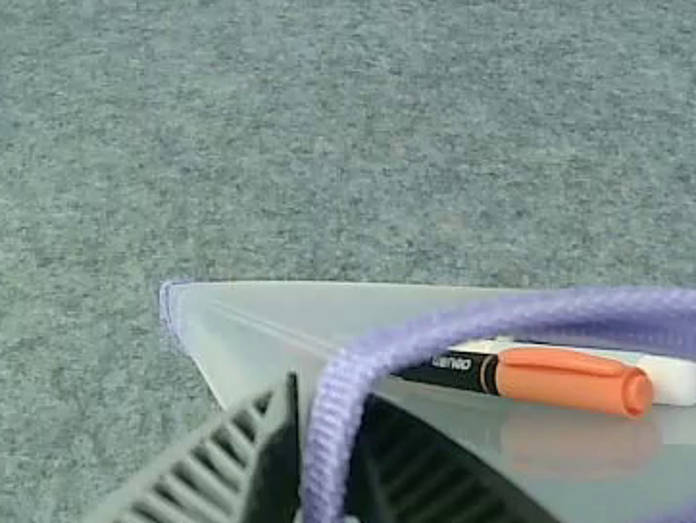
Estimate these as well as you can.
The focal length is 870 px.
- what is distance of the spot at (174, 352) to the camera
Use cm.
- 32.3 centimeters.
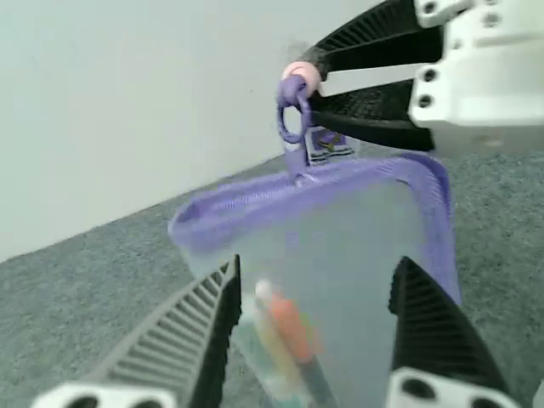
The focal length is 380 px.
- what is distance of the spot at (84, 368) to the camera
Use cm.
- 36.0 centimeters.
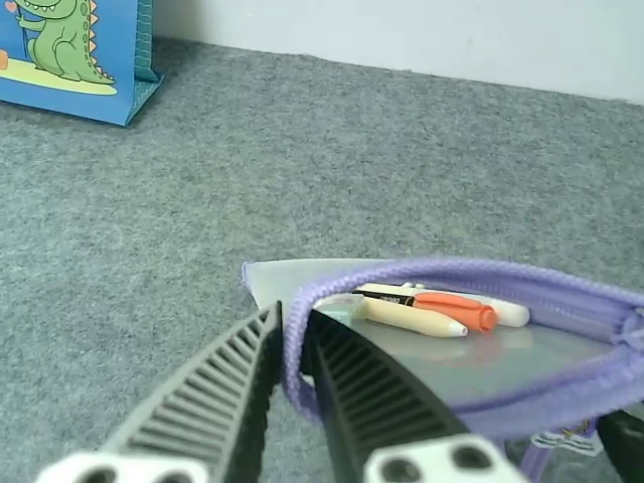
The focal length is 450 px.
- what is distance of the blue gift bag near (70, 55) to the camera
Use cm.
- 38.7 centimeters.
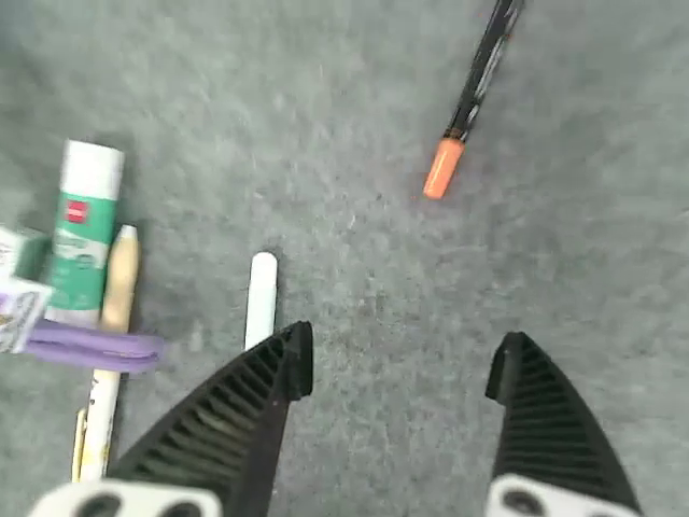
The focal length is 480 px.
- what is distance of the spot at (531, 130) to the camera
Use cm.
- 22.9 centimeters.
